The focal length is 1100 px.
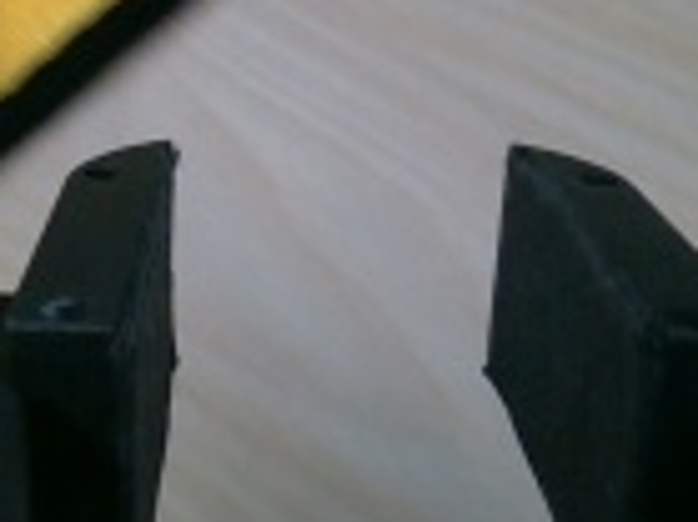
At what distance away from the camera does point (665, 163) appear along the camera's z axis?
7.17 inches

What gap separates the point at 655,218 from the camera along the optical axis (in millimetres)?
89

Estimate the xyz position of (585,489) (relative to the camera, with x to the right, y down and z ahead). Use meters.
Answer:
(0.018, 0.017, 0.088)

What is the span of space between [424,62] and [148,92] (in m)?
0.05

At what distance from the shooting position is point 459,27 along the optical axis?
19.5 cm

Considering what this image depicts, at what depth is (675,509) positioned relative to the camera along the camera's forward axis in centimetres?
8.0

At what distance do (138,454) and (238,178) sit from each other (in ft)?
0.34

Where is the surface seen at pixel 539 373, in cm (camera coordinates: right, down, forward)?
(1.6, 1.0, 9.9)

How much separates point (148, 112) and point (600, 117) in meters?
0.08

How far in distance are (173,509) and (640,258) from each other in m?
0.09

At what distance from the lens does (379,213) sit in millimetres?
175

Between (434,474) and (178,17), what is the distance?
93 millimetres

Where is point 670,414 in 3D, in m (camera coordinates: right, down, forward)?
(0.021, 0.010, 0.077)

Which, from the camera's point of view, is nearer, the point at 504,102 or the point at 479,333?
the point at 479,333

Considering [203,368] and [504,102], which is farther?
[504,102]

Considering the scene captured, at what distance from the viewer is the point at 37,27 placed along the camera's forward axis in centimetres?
18.7

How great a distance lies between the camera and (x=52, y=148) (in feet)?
0.58

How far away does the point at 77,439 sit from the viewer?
7.4 cm

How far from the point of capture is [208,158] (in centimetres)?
17.8

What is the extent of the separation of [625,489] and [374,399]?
8.1 cm
